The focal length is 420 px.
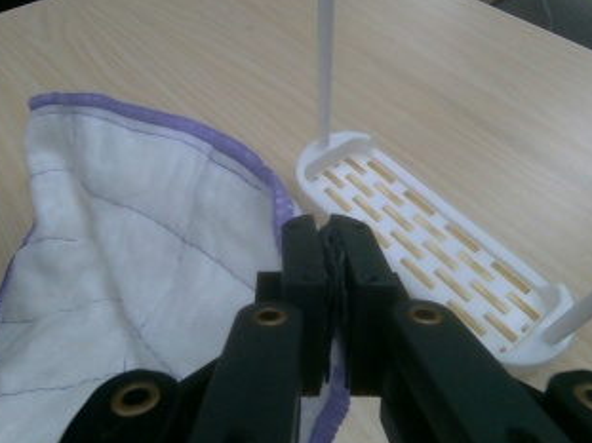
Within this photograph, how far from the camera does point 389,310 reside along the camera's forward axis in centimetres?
7.3

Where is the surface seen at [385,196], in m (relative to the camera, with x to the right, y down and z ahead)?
(0.053, -0.015, 0.249)

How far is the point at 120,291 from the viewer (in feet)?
0.73

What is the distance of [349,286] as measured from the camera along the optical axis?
3.24 inches

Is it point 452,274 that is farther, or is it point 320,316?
point 452,274

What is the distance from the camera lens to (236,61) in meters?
0.35

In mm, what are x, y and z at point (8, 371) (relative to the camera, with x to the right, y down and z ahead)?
(-139, 73, 194)

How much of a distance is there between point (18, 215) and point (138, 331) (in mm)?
121

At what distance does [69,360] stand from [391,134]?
24.3 centimetres

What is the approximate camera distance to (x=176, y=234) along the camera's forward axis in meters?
0.22

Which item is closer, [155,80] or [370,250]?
[370,250]

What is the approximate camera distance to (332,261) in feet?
0.31

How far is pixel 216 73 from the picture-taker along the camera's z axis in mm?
340

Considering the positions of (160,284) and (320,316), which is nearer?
(320,316)

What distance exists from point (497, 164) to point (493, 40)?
0.516 ft

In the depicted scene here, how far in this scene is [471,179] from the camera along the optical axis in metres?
0.27

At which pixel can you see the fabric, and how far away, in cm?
(128, 257), 22.7 cm

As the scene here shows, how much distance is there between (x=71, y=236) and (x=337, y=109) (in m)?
0.20
